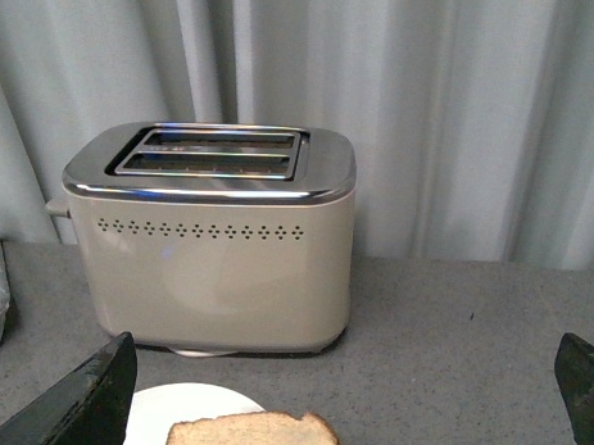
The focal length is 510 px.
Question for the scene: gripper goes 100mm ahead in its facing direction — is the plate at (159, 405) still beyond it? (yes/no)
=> yes
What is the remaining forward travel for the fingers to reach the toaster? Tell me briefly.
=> Estimated 282mm.
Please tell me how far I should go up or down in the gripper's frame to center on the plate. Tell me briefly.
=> Move 276mm down.
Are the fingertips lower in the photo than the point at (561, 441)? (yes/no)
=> No.
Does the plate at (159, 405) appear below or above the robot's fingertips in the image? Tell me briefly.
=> In the image, the plate at (159, 405) is below the robot's fingertips.
